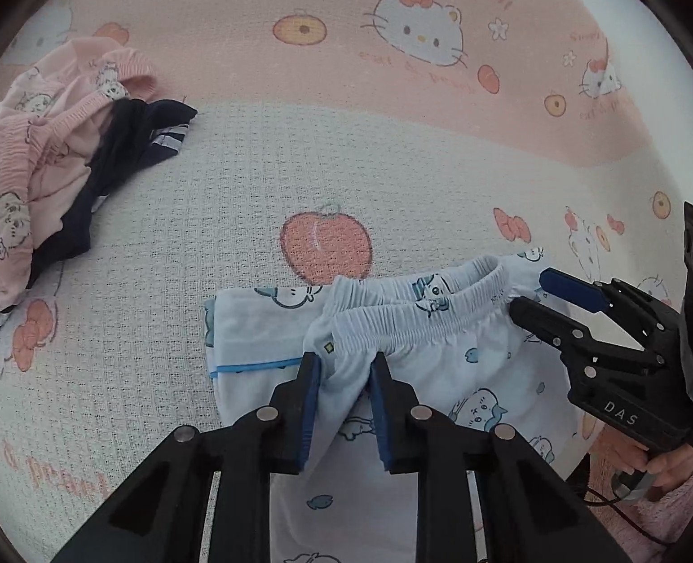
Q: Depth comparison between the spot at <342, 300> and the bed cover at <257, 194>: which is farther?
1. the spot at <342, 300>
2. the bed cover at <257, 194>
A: 2. the bed cover at <257, 194>
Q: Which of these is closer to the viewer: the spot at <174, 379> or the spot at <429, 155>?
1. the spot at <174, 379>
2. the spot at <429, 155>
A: 1. the spot at <174, 379>
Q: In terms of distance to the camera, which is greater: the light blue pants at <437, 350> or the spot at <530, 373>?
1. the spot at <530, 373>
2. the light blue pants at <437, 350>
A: 1. the spot at <530, 373>
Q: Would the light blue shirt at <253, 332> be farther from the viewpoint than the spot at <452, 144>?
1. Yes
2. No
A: 2. No
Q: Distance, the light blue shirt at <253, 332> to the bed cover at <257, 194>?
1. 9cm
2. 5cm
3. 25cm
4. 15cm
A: 1. 9cm
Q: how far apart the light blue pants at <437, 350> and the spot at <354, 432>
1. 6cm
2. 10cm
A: 1. 6cm
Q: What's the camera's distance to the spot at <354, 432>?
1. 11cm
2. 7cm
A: 1. 11cm
